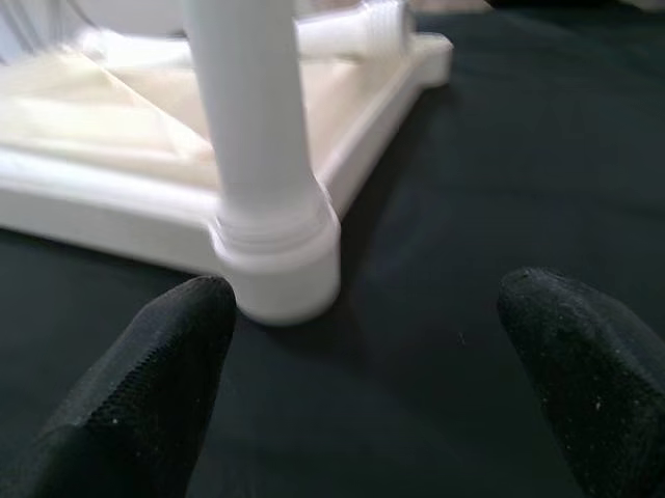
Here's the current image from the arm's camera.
* **which farther the spot at <89, 379> or the spot at <198, 54>:** The spot at <198, 54>
* **distance camera to the spot at <281, 130>:** 14.0 centimeters
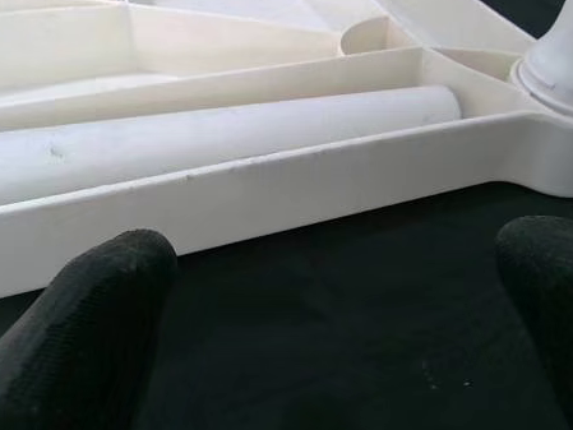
* **which farther the spot at <75, 65> or the spot at <295, 333>:** The spot at <75, 65>
* **distance camera to the spot at <121, 54>:** 23.7 centimeters
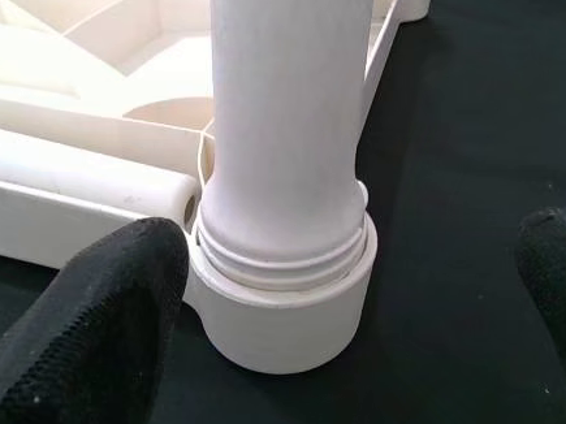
* **which farther the spot at <225, 51> or the spot at <454, 394>:** The spot at <454, 394>
* **distance camera to the spot at <377, 372>:** 15.8 centimeters
